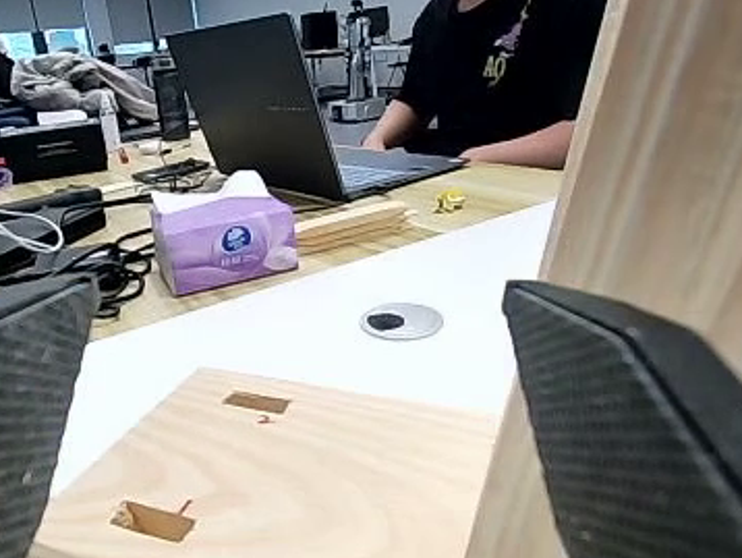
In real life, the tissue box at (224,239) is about 129 mm long.
